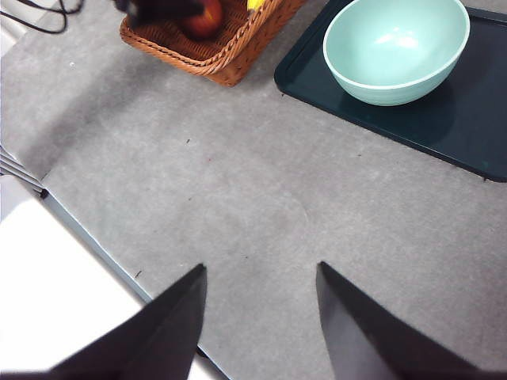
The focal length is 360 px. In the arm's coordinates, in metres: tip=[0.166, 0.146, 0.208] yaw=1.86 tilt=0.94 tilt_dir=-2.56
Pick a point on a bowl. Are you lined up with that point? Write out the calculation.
Bowl: at (396, 47)
Where the gripper would land if lowered straight down: (348, 341)
Gap right in the image ≈ 0.083 m
Gap up in the image ≈ 0.275 m
Image right, in the arm's axes = (cos(yaw), sin(yaw)) = (cos(1.86), sin(1.86)) = (-0.285, 0.958)
Image up, in the arm's axes = (-sin(yaw), cos(yaw)) = (-0.958, -0.285)
Move = gap right × image right + gap up × image up = 0.083 × (-0.285, 0.958) + 0.275 × (-0.958, -0.285) = (-0.287, 0.001) m
Target = tip + move = (0.166, 0.146) + (-0.287, 0.001) = (-0.121, 0.147) m
Distance to move = √((-0.287)² + 0.001²) = 0.287 m
Lined up (within 0.02 m)? 0.287 ≥ 0.02, so no
